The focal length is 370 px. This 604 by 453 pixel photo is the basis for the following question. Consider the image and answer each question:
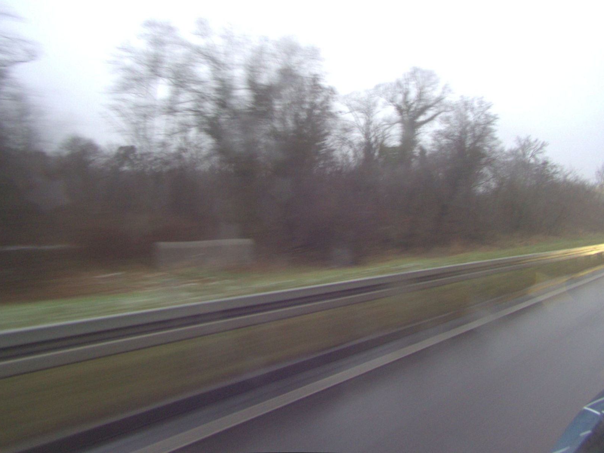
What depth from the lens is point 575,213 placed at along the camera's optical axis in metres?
41.0

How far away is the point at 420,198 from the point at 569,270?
15.5 m

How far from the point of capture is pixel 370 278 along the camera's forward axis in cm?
767

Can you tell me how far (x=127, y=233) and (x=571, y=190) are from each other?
47250mm

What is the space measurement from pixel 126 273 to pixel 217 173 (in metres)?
9.32

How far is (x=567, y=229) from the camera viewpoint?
47.0 metres

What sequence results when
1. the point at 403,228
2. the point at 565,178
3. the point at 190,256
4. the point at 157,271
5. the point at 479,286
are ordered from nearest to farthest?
the point at 479,286 → the point at 157,271 → the point at 190,256 → the point at 403,228 → the point at 565,178

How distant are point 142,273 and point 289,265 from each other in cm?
657

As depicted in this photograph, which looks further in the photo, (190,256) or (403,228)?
(403,228)

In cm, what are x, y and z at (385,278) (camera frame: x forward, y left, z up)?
(782, -173, -103)

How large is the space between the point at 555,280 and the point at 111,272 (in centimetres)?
1516

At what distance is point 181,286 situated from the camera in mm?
13000

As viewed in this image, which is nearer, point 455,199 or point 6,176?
point 6,176

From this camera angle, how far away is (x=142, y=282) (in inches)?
518

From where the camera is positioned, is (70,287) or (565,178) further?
(565,178)

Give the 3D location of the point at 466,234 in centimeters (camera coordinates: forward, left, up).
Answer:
(3157, -1374, -66)

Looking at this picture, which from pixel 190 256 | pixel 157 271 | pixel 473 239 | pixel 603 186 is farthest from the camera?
pixel 603 186

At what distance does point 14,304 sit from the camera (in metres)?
10.4

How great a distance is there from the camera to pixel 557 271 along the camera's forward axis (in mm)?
10887

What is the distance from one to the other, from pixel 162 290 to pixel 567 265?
41.5 ft

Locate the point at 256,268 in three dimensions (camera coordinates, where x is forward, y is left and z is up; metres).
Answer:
(16.35, 2.02, -1.75)

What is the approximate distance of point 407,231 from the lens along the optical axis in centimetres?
2770

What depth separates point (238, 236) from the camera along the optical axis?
17520mm
